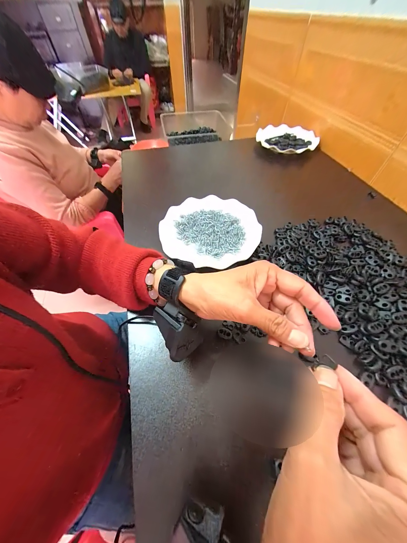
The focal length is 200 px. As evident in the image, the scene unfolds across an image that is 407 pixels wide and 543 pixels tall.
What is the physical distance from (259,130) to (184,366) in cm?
68.0

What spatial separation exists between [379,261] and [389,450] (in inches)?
11.81

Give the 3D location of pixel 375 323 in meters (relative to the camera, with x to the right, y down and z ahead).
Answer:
(0.224, 0.068, 0.254)

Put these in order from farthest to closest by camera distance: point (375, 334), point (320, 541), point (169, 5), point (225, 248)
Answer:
point (169, 5) > point (225, 248) > point (375, 334) > point (320, 541)

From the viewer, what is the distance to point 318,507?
9.4 centimetres

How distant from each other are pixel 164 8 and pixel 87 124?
1.236 m

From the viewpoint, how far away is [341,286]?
28.7 cm

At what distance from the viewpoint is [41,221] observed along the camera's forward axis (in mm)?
238

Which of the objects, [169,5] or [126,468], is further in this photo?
[169,5]

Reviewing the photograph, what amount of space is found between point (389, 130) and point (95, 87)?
2312mm

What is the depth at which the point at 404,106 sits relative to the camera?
449 millimetres

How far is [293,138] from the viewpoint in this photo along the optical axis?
0.596 m

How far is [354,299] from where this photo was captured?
275 mm

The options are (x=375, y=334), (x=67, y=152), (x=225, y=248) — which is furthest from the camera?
(x=67, y=152)

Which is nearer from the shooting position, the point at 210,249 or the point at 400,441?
the point at 400,441

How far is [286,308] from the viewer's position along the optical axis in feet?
0.627

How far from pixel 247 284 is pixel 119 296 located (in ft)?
0.611

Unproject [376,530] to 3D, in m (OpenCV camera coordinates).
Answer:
(0.076, 0.114, 0.086)

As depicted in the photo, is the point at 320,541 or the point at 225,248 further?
the point at 225,248

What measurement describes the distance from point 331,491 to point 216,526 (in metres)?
0.085

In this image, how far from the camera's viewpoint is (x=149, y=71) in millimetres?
1986

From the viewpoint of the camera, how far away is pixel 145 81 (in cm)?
198.2

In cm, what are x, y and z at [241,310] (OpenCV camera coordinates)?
(3.3, 3.3, 16.8)
